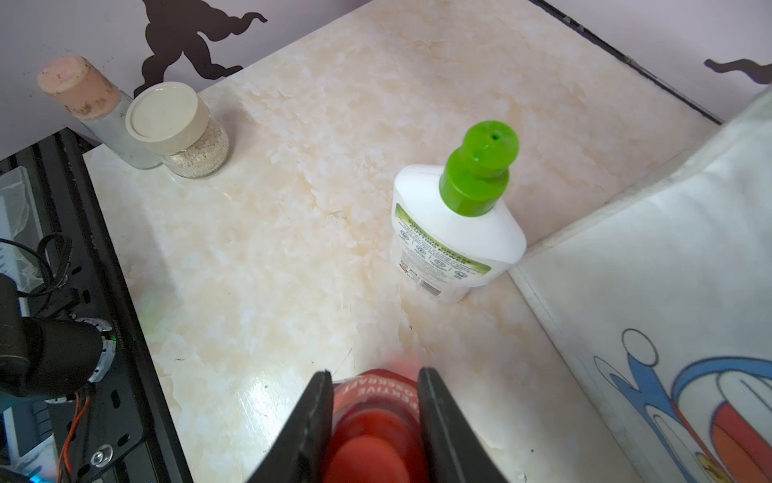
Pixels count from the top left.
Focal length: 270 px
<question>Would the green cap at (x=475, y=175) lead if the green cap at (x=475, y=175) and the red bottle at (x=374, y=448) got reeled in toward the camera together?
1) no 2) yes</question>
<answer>1</answer>
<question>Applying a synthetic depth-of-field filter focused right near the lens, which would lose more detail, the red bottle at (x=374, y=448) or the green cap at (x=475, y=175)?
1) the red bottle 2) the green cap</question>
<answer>2</answer>
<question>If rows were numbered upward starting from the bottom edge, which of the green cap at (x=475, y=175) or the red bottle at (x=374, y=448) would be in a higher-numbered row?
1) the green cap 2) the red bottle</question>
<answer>1</answer>
